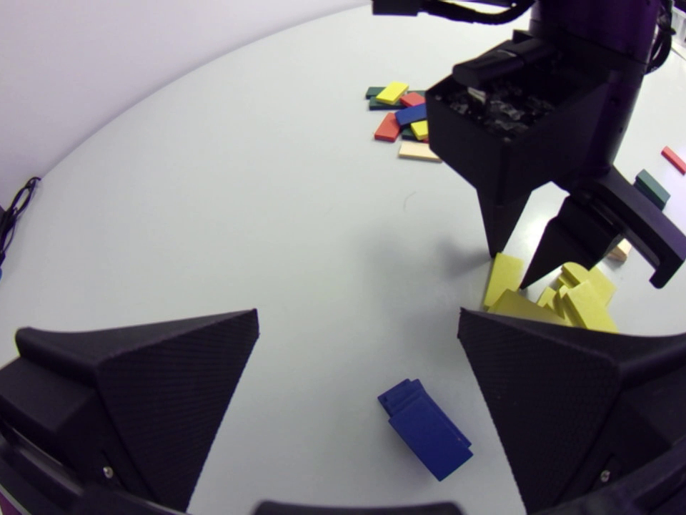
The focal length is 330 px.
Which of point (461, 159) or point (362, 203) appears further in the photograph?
point (362, 203)

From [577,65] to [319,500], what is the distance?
23.9cm

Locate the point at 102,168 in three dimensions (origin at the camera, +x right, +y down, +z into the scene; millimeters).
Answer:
(-381, -131, 394)

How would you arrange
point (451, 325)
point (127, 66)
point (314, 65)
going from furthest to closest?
point (127, 66)
point (314, 65)
point (451, 325)

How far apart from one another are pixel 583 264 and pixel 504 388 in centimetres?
8.2

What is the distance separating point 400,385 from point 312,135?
0.836ft

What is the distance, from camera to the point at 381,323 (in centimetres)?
20.2

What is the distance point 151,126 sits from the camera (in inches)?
16.72

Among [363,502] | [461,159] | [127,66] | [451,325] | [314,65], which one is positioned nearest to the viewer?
[461,159]

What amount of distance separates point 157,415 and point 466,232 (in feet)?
0.724

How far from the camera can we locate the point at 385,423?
0.169 metres

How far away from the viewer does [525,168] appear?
8.6cm

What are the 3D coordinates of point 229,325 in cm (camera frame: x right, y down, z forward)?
(-3.3, 2.0, 8.9)

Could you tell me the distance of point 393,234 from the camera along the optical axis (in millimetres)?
236

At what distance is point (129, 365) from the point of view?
0.161 ft

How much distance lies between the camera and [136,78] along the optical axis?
48.8 centimetres

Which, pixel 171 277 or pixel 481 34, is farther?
pixel 481 34

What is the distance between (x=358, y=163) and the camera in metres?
0.284

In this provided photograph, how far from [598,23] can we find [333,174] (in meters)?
0.239

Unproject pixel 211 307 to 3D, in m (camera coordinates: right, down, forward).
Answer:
(-0.099, 0.038, 0.230)

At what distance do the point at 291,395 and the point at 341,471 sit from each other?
0.056 m

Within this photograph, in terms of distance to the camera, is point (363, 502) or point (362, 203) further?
point (362, 203)

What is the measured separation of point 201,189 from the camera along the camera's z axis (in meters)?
0.306
